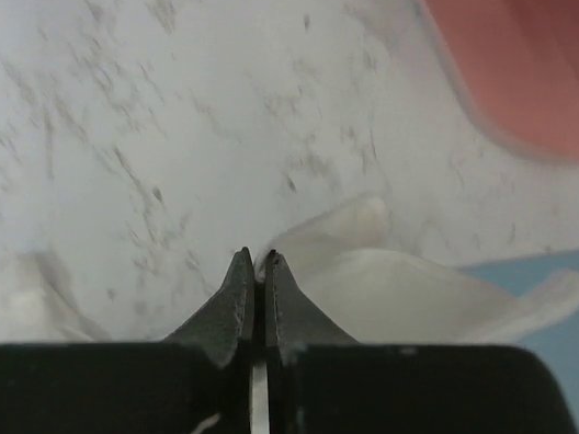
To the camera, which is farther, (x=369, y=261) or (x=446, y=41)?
(x=446, y=41)

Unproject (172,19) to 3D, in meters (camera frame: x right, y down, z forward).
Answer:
(-0.128, -0.217, 0.454)

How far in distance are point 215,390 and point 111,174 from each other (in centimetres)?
41.1

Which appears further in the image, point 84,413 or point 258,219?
point 258,219

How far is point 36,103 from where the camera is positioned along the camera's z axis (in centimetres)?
44.8

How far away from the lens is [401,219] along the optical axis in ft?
1.227

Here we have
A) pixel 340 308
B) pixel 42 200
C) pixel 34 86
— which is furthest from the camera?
pixel 34 86

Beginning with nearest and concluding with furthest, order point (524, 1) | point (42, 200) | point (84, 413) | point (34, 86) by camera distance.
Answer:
point (84, 413) → point (524, 1) → point (42, 200) → point (34, 86)

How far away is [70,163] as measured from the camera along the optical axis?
1.394 ft

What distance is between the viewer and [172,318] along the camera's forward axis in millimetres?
375

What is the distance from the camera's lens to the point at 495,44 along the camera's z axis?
37.2cm

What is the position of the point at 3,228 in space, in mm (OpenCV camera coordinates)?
(-288, 12, 416)

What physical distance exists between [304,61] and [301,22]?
47 mm

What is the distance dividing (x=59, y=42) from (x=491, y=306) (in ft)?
1.681

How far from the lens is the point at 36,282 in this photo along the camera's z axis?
397 mm

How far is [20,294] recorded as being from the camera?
1.300 feet

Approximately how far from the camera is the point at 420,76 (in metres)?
0.404

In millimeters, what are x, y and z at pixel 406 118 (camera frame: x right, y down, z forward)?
(107, -90, 396)

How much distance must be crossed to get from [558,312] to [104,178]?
41.2 centimetres

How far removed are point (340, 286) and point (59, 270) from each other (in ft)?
0.866

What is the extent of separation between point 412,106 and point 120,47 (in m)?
0.316

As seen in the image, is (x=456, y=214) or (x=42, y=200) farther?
(x=42, y=200)

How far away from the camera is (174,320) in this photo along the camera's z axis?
14.74 inches
